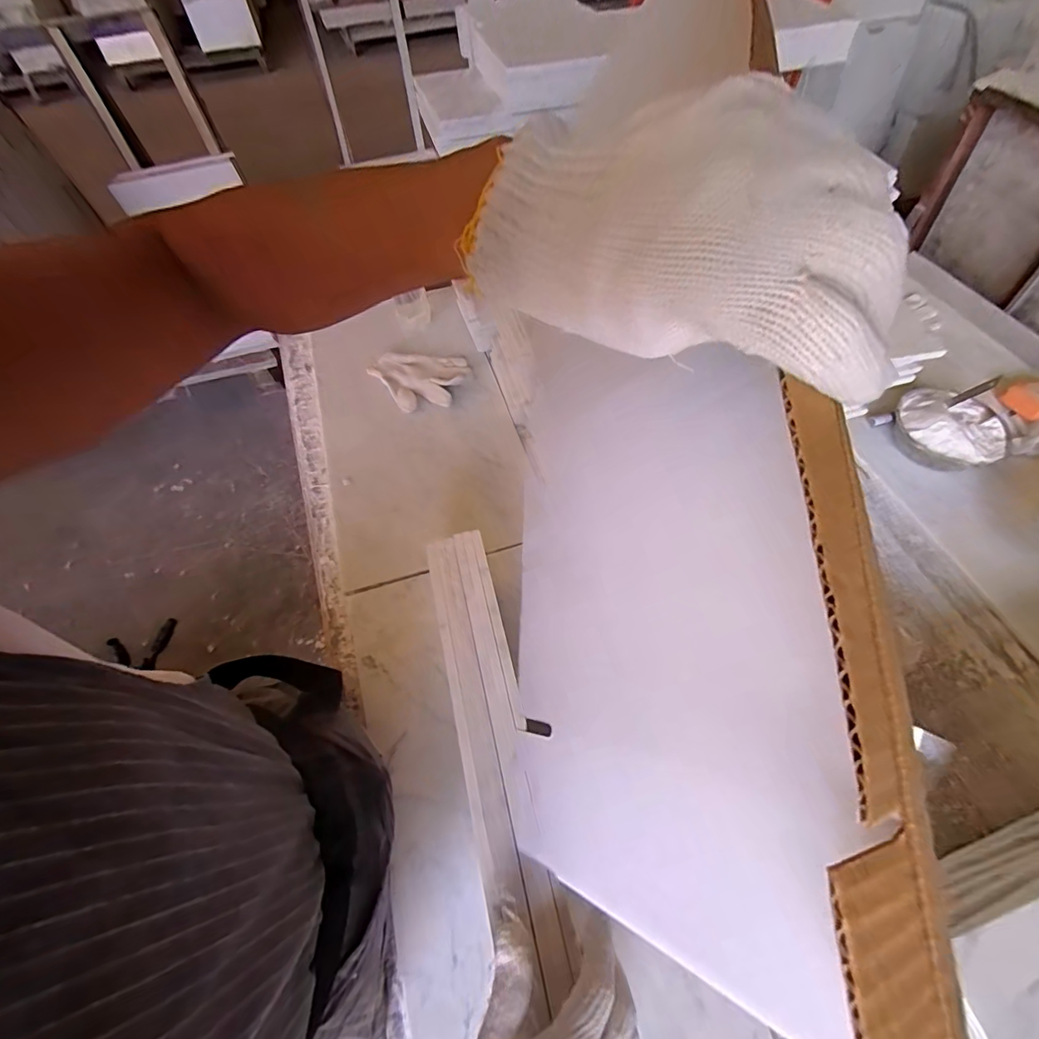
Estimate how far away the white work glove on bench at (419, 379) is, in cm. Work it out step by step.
Edge pixels: (367, 370), (468, 376)
Actual size ≈ 17.2 cm
Size in pixels = √((468 − 367)² + (376 − 370)²) = 101 px
Focal length ≈ 470 px
Distance = focal length × actual size / size in pixels = 470 × 17.2 / 101 = 80.0 cm
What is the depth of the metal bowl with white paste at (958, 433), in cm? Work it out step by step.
Edge pixels: (893, 421), (1009, 443)
Actual size ≈ 17.5 cm
Size in pixels = √((1009 − 893)² + (443 − 421)²) = 118 px
Distance = focal length × actual size / size in pixels = 470 × 17.5 / 118 = 69.7 cm
